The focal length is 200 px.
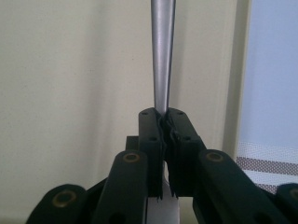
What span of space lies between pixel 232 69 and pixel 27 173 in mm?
200

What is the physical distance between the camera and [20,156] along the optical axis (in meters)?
0.159

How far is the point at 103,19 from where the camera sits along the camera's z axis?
0.178 meters

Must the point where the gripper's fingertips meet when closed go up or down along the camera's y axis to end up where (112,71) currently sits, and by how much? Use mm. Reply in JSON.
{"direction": "up", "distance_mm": 42}

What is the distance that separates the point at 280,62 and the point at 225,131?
3.76 inches

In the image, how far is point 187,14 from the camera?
7.53 inches

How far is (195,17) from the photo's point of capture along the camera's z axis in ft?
0.632

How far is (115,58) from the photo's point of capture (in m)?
0.178

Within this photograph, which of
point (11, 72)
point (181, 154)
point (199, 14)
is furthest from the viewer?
point (199, 14)

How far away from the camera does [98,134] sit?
17.1cm

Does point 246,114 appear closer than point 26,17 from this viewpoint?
No

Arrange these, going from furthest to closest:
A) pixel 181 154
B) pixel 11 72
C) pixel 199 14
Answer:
pixel 199 14 > pixel 11 72 > pixel 181 154

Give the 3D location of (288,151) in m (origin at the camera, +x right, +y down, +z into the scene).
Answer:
(0.137, 0.039, 0.203)

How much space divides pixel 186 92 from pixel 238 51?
2.41 inches

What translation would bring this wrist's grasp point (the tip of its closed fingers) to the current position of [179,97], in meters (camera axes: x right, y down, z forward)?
(0.022, -0.020, 0.072)

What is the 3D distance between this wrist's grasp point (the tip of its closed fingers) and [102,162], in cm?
8.2

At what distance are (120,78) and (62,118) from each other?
6.0 cm

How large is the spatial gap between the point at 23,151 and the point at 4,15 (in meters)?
0.115

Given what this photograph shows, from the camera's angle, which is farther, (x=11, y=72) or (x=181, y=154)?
(x=11, y=72)

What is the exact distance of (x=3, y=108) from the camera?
0.525ft

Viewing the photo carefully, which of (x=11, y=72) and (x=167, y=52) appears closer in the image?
(x=167, y=52)

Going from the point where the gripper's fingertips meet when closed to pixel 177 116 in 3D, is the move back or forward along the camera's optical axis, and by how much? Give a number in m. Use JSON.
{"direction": "back", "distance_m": 0.018}

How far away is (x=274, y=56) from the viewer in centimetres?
20.7

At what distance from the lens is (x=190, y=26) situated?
7.52 inches

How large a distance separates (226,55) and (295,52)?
0.264 ft

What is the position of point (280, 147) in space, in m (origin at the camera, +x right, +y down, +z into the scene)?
(0.130, 0.035, 0.202)

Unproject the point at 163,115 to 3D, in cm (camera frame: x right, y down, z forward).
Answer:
(0.7, 0.2, 9.8)
